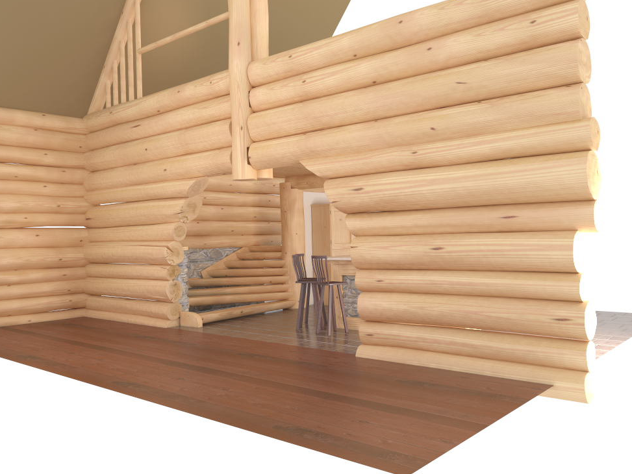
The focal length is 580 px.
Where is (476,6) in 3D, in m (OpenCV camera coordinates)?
(1.87, -2.69, 6.73)

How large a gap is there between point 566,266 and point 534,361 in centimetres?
110

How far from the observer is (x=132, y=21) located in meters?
11.9

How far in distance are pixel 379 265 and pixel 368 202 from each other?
852 millimetres

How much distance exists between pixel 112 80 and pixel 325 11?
594 centimetres

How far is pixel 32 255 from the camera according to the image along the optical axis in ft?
38.9

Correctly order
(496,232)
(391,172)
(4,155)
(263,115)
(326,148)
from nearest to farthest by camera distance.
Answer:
(496,232) < (391,172) < (326,148) < (263,115) < (4,155)

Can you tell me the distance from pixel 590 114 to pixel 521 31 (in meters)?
1.18

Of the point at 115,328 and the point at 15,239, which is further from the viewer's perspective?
the point at 15,239

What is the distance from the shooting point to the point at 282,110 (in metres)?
8.75

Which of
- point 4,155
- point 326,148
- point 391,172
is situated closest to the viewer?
point 391,172

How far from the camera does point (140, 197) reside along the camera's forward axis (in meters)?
11.4

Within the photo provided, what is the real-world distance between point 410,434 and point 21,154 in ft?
33.7

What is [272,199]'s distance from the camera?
14608mm

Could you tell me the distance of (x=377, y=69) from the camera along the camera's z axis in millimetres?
7681

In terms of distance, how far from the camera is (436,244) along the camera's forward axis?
278 inches

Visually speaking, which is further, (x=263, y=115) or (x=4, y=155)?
(x=4, y=155)

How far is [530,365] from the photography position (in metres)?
6.37

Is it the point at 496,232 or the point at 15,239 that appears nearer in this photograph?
the point at 496,232

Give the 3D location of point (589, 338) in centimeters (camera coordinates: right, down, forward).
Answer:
(286, 106, 603)

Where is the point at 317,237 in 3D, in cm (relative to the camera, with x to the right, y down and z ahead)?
(5, 1, 1380)

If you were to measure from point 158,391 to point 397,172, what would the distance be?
12.9 ft

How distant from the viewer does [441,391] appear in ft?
19.5
